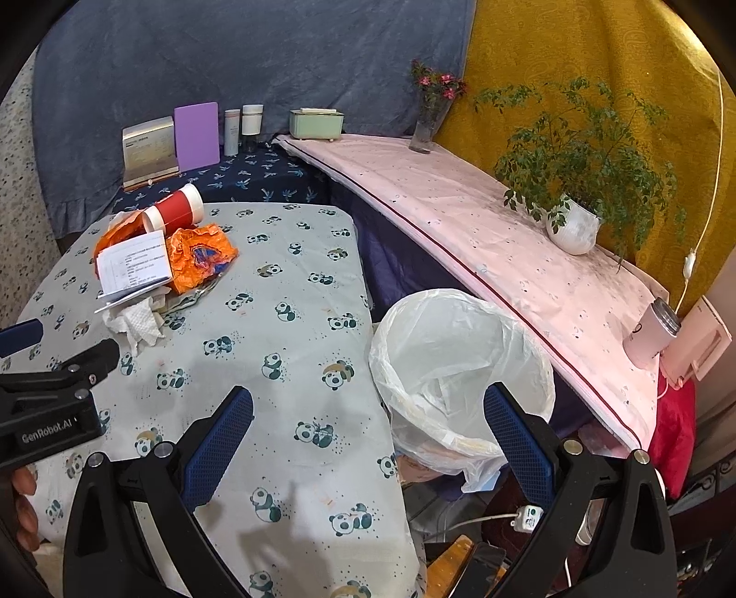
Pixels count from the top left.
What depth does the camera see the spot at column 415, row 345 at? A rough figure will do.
0.47 m
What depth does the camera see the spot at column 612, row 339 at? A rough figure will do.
0.40 m
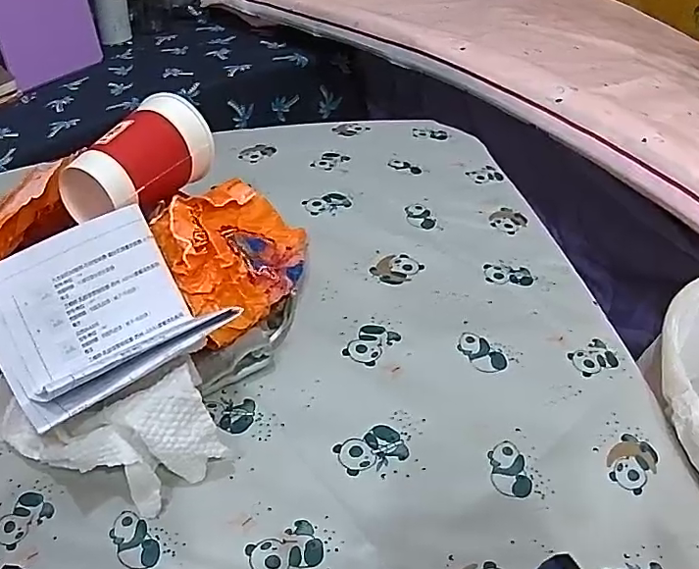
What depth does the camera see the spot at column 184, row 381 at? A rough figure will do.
0.26 m
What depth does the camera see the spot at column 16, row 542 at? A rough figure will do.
0.25 m
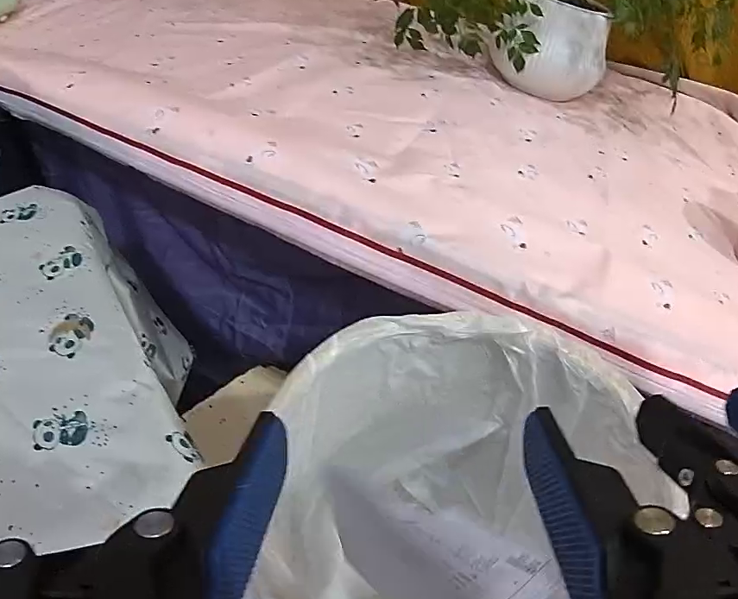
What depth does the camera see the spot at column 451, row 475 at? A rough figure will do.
0.44 m
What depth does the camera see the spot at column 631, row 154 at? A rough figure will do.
0.56 m
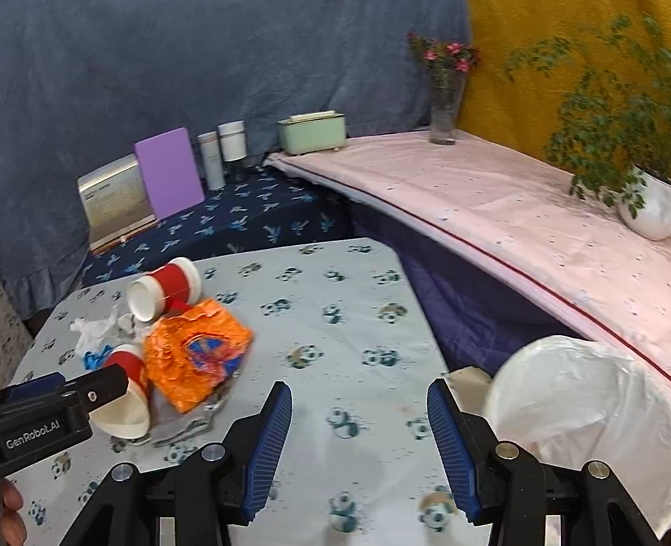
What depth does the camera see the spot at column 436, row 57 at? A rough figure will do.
0.86 m
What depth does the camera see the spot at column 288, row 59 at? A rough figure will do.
0.89 m
